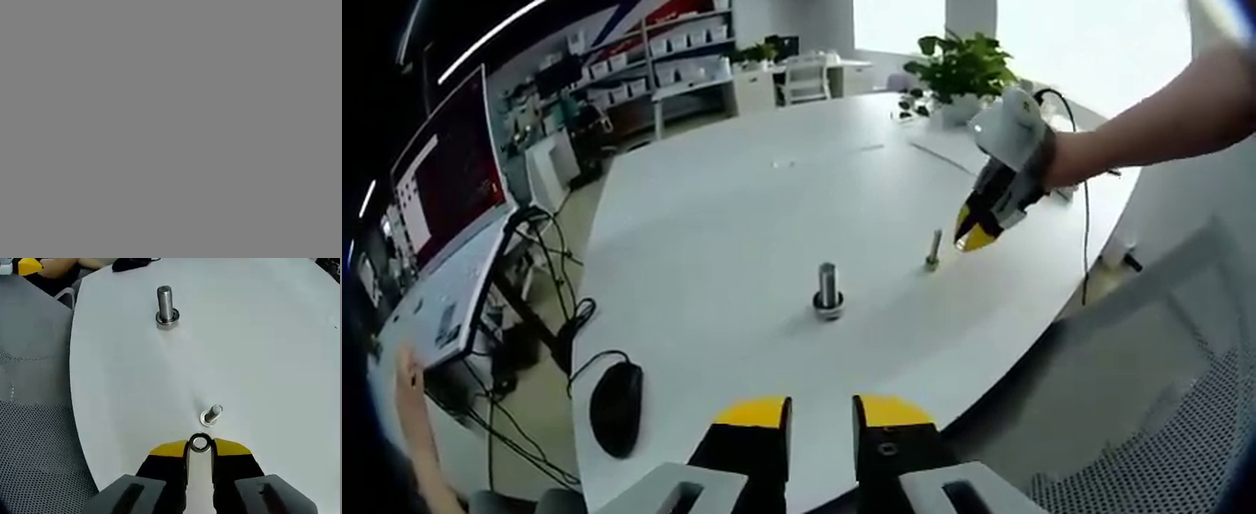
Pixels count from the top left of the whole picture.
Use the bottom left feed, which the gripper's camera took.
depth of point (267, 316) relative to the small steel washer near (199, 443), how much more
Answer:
96 millimetres
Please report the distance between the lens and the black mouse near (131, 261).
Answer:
301 millimetres
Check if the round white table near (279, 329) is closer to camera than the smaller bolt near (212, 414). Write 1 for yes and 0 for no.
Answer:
0
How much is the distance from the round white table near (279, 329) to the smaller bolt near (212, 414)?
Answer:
214 millimetres
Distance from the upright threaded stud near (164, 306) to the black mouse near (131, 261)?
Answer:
264 millimetres
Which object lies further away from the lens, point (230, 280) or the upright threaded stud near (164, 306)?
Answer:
Point (230, 280)
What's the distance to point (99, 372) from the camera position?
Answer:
218 millimetres
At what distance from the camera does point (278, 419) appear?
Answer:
163 millimetres
